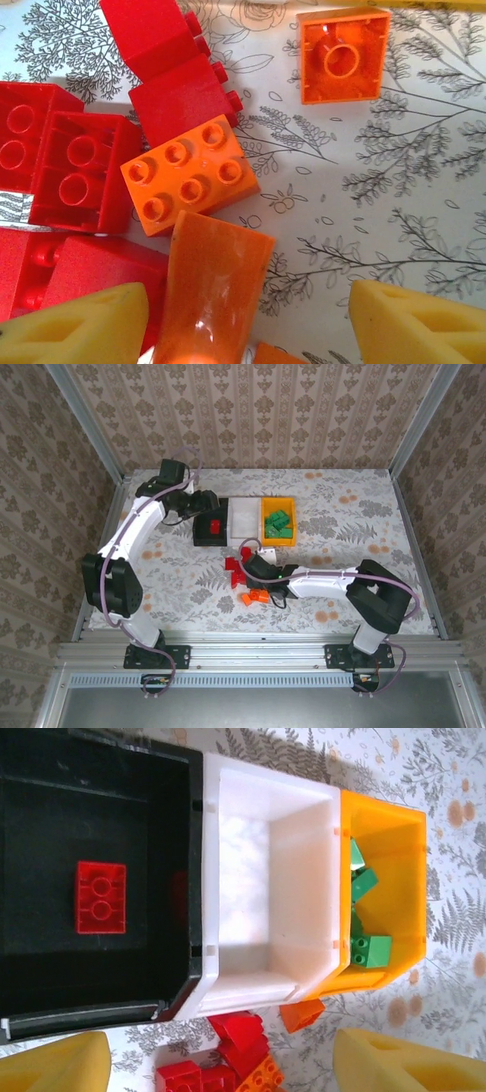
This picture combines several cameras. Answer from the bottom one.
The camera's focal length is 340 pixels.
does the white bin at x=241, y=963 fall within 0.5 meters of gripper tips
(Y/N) Y
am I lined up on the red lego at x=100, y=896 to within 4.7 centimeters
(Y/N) N
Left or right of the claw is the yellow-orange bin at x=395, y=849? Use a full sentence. The yellow-orange bin at x=395, y=849 lies to the gripper's right.
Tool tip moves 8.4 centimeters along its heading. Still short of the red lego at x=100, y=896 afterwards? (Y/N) Y
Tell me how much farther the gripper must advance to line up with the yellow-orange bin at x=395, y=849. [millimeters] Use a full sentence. Only counting the approach direction, the yellow-orange bin at x=395, y=849 is forward of the fingertip plane by 272 millimeters.
